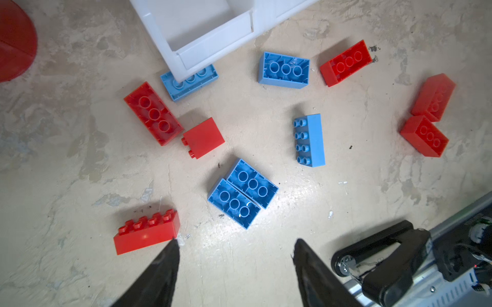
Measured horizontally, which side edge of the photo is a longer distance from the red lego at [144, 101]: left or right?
Right
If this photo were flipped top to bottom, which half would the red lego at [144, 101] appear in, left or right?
Left
